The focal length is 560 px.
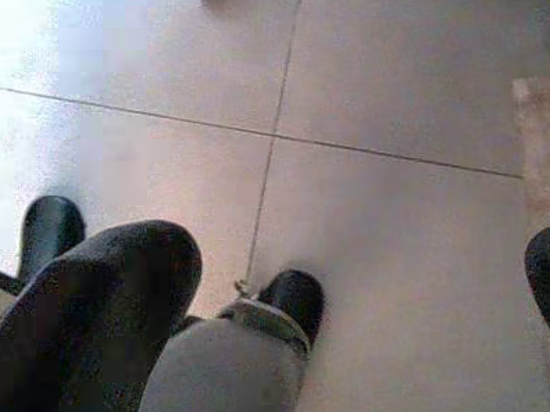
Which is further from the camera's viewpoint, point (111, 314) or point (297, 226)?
point (297, 226)

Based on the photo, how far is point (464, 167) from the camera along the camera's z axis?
2.003ft

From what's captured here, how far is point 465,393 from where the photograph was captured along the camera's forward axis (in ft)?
2.003

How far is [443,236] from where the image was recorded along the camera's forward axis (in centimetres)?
61.2

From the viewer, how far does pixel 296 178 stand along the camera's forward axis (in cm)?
62.8

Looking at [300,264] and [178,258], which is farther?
[300,264]

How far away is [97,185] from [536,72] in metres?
0.516

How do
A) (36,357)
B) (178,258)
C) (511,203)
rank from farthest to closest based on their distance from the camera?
1. (511,203)
2. (178,258)
3. (36,357)

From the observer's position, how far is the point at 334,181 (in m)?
0.623

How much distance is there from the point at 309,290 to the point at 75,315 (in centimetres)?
55.0

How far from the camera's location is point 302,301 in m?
0.606

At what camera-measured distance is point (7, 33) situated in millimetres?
677

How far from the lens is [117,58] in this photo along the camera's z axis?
65.5cm

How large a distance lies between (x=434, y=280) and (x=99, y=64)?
0.454 m

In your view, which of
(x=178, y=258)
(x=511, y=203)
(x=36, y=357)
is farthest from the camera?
(x=511, y=203)

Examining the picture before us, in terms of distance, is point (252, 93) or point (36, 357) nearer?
point (36, 357)

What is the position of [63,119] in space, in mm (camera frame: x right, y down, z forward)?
(-243, -100, 666)

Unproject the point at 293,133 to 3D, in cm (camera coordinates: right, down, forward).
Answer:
(2.2, -8.1, 62.7)

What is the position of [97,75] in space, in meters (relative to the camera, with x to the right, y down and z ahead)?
(-0.202, -0.151, 0.658)

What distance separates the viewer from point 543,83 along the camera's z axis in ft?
1.980

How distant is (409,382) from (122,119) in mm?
437

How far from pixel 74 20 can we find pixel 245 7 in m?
0.202

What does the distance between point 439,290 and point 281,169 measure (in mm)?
221
